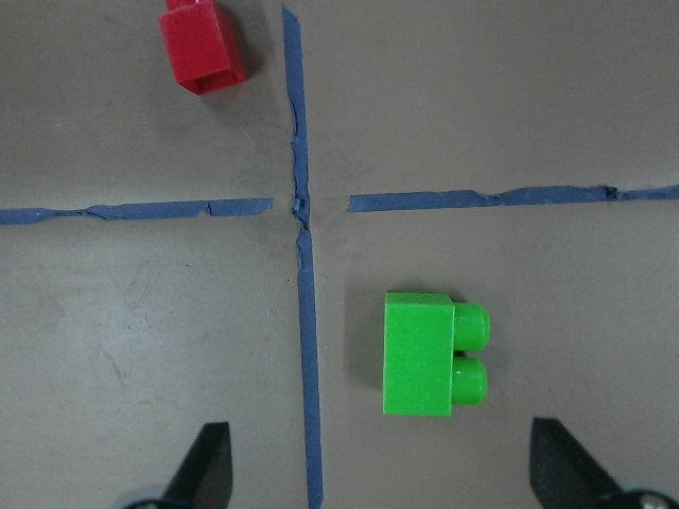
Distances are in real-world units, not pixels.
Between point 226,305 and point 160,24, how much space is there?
16.3cm

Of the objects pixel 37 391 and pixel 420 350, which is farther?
pixel 37 391

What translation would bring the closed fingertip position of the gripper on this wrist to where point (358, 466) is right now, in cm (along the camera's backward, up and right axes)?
(-15.3, -7.7, -0.1)

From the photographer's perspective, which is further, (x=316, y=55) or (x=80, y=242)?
(x=80, y=242)

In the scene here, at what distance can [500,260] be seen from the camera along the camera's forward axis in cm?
29.0

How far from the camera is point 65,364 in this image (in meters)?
0.322

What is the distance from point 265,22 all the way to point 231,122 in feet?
0.197

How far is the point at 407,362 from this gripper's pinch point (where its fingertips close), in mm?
109

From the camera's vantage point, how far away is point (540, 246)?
28.7 centimetres

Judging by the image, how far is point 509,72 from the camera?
276mm

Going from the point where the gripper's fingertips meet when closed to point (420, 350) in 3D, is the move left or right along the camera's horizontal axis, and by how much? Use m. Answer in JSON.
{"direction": "right", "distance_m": 0.031}

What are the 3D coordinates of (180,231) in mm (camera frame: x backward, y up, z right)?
(-304, 14, -99)

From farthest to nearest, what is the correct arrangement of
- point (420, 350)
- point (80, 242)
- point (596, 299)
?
point (80, 242)
point (596, 299)
point (420, 350)

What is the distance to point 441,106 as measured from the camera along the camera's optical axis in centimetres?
28.2

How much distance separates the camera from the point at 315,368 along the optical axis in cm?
30.8

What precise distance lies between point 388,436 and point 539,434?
0.183 meters

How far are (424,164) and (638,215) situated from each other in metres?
0.124

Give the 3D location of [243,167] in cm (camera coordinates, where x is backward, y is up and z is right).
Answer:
(-29.6, 5.3, -5.9)

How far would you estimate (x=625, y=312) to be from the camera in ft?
0.941

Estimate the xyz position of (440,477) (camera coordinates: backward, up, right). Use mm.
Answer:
(-309, -140, 62)

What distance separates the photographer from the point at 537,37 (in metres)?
0.273

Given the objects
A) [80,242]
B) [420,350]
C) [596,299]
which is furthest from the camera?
[80,242]

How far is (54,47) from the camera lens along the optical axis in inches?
11.68

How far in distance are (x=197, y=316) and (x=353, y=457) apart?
133 millimetres

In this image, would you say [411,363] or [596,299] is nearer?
[411,363]

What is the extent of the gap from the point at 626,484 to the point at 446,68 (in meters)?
0.272

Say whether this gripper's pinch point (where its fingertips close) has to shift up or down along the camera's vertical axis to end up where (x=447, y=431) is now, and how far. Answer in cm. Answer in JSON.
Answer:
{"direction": "down", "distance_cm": 5.2}
